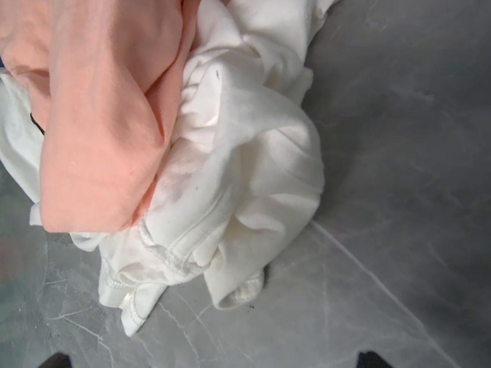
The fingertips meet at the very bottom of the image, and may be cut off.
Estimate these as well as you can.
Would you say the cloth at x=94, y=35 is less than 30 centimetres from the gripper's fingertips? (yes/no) yes
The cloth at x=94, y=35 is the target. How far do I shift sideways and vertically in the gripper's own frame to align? left 5.0 centimetres, up 9.2 centimetres
